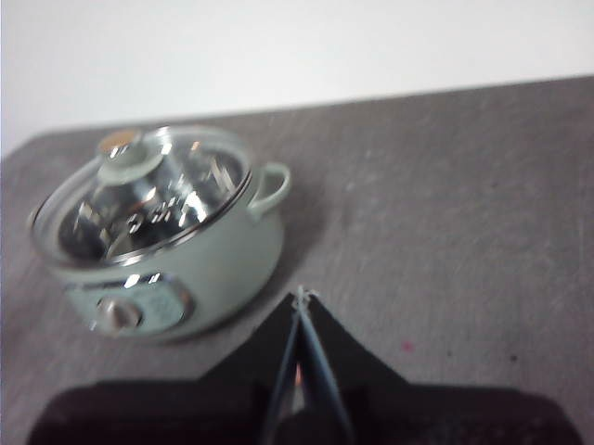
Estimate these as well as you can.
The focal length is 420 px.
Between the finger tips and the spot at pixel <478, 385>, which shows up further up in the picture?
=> The finger tips are further up in the picture.
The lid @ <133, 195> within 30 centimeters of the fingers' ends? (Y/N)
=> N
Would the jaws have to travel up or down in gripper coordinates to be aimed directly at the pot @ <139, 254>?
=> In the gripper frame, pointing straight at the pot @ <139, 254> requires the gripper to move down.
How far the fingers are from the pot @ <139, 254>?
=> The fingertips are 10.5 inches from the pot @ <139, 254>.
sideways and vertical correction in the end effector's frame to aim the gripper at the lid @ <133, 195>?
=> The sideways and vertical offset from the gripper's axis to the lid @ <133, 195> is 8.3 inches to the left and 3.3 inches down.
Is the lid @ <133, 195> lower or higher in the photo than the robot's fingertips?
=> In the photo, the lid @ <133, 195> appears higher than the robot's fingertips.
